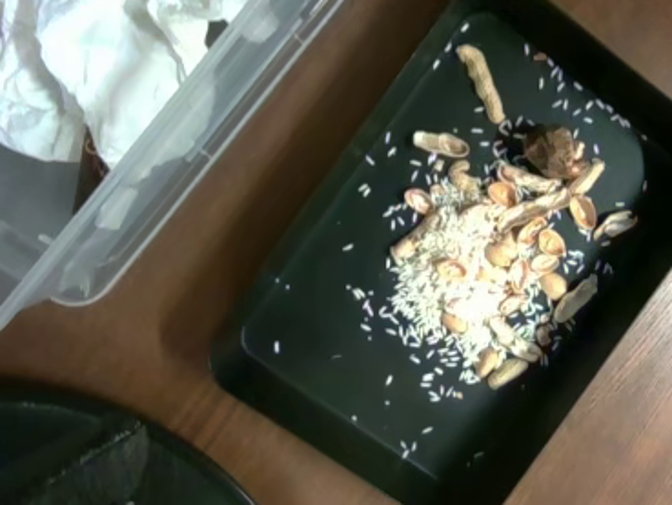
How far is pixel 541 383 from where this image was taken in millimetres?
355

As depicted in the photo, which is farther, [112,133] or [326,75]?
[326,75]

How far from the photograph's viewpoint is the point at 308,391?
36.8 centimetres

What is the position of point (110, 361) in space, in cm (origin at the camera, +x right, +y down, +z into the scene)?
(-13.1, 6.4, 37.5)

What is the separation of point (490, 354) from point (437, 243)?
0.077m

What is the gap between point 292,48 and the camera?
348 millimetres

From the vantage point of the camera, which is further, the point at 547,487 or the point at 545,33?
the point at 547,487

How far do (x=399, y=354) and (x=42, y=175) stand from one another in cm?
23.1

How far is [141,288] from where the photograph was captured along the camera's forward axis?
1.214 feet

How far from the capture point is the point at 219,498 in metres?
0.372

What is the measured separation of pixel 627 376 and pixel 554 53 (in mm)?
207

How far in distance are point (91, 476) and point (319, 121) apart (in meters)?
0.289

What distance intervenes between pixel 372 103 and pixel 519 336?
0.168 m

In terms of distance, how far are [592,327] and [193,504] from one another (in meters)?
0.264

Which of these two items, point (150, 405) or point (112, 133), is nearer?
point (112, 133)

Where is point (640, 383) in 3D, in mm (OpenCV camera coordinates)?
(194, 84, 357)

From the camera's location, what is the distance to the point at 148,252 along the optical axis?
14.47 inches

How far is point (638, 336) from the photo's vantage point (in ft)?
1.161

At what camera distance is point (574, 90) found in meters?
0.337

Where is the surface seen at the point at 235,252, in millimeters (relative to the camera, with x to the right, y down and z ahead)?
(-58, 0, 365)

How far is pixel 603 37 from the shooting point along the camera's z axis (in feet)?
1.108
